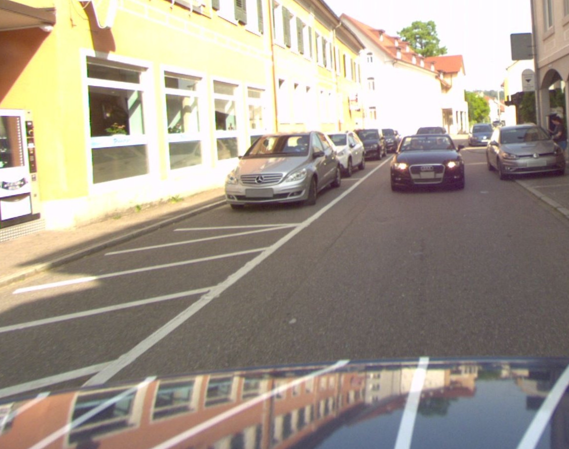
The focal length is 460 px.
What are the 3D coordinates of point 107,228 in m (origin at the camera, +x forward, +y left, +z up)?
(9.89, 3.01, 0.03)

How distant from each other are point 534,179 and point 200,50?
32.1 ft

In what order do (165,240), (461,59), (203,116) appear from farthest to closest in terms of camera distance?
(461,59) → (203,116) → (165,240)

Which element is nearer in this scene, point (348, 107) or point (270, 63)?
point (270, 63)

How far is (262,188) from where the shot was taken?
9356 mm

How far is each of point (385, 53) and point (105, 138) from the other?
1617 inches

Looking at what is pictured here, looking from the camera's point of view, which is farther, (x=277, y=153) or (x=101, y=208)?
(x=277, y=153)

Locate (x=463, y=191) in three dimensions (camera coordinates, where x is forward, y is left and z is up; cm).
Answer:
(1066, -436, 70)

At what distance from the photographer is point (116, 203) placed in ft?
33.3

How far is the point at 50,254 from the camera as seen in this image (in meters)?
8.14

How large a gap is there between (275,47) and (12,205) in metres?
12.0

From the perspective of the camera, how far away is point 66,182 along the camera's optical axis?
29.9 feet

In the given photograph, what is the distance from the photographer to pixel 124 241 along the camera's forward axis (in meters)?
8.66

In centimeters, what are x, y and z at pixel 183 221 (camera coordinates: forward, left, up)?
(1002, 179, 13)

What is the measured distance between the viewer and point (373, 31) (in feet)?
163

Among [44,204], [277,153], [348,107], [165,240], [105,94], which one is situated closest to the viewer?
[165,240]

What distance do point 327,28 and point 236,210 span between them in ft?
66.5

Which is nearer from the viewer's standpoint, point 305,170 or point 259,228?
point 259,228

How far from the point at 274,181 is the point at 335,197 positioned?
102 inches

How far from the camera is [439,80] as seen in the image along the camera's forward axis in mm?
61096

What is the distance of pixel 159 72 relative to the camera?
11289 millimetres

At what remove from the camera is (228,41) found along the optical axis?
47.1 feet

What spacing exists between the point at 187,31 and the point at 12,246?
6.32 m
